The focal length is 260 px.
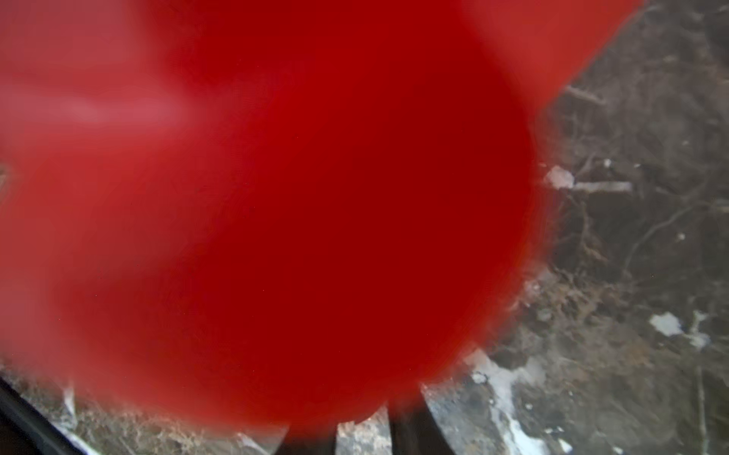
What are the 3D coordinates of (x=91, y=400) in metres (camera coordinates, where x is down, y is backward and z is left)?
(0.078, -0.121, 0.129)

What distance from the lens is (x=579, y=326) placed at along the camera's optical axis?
0.315 feet

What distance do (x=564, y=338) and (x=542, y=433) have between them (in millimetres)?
38

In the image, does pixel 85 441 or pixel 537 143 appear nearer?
pixel 537 143

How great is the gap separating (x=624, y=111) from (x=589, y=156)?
0.67 inches

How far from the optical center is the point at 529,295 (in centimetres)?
9.7

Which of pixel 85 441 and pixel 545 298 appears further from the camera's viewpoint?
pixel 85 441

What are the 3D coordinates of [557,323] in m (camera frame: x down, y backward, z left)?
(0.035, -0.097, -0.074)

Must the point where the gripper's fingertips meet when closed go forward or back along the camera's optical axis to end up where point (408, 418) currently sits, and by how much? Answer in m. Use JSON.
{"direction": "back", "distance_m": 0.029}

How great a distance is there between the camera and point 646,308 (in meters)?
0.09

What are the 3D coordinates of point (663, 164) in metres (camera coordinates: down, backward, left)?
(-0.020, -0.088, -0.104)

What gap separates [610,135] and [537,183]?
1.07 inches

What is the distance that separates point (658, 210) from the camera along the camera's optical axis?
8.9cm

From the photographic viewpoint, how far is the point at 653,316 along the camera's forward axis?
0.09 meters

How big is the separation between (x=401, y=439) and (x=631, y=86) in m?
0.13

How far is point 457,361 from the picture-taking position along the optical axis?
4.01 inches

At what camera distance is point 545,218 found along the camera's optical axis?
93 millimetres

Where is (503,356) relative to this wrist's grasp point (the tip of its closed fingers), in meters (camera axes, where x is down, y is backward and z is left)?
(-0.003, -0.005, -0.054)

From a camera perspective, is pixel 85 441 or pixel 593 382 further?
pixel 85 441

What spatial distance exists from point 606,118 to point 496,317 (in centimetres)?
7.6

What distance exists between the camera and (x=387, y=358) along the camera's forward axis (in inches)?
3.45

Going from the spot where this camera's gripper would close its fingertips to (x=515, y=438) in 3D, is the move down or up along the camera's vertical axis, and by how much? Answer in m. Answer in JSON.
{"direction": "down", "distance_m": 0.030}

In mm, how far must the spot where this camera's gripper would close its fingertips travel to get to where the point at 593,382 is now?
88

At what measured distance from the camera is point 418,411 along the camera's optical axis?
0.07m

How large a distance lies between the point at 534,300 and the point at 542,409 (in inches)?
1.66
